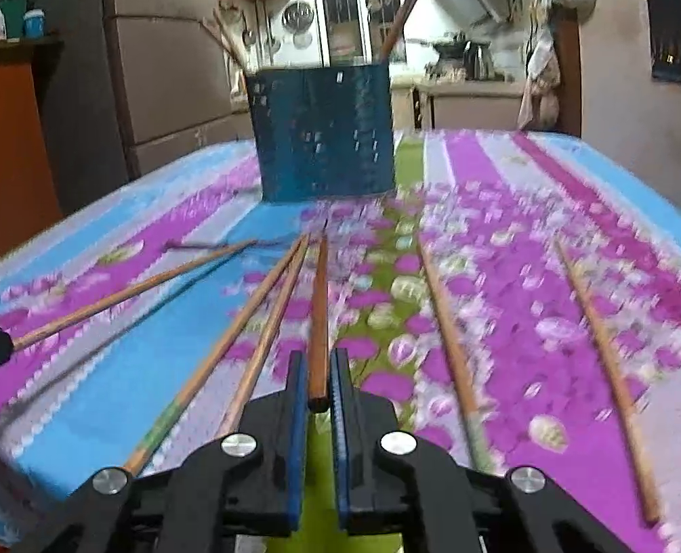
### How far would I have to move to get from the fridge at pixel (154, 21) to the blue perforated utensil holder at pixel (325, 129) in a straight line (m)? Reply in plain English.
roughly 0.907 meters

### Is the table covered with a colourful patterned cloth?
Yes, the table has a colourful striped and floral cloth on it.

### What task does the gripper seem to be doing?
Picking up wooden sticks

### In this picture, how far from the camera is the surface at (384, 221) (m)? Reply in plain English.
It's 0.362 meters away.

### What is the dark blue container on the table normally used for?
It is normally used for holding things like utensils or pens upright.

